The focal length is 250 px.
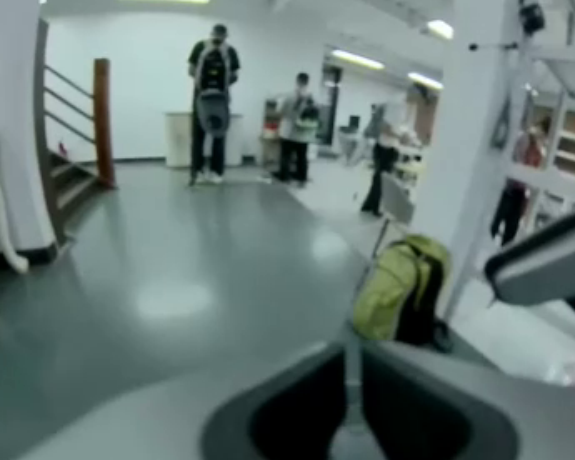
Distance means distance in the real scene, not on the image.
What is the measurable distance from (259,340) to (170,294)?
19.61 inches

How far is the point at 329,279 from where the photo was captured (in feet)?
4.234

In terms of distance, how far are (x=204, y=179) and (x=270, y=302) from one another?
2.079 metres

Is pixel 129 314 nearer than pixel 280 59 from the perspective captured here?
Yes

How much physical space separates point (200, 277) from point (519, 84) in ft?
5.163

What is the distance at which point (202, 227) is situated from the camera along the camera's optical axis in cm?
180.4

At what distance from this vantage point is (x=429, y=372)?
0.219 feet

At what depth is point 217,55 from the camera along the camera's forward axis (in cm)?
213.1

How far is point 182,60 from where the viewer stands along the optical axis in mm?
3098

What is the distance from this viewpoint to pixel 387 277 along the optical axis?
0.810 metres

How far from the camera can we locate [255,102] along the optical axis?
3671 mm

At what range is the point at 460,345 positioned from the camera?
0.780m

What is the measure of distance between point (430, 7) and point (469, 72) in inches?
121.61

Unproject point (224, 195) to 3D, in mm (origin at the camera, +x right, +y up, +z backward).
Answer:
(-615, 324, -2454)

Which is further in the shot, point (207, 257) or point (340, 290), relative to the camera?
point (207, 257)

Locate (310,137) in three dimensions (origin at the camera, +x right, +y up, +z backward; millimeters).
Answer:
(291, 1291, -3368)

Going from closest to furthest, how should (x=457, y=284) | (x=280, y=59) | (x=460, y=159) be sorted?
(x=460, y=159)
(x=457, y=284)
(x=280, y=59)

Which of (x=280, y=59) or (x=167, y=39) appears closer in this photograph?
(x=167, y=39)

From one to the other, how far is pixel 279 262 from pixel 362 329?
0.667 m

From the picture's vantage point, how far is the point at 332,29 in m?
3.823

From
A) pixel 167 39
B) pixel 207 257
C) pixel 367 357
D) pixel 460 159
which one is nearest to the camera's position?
pixel 367 357

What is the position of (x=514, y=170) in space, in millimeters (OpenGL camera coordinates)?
(738, 199, -599)

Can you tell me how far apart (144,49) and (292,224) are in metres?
3.256
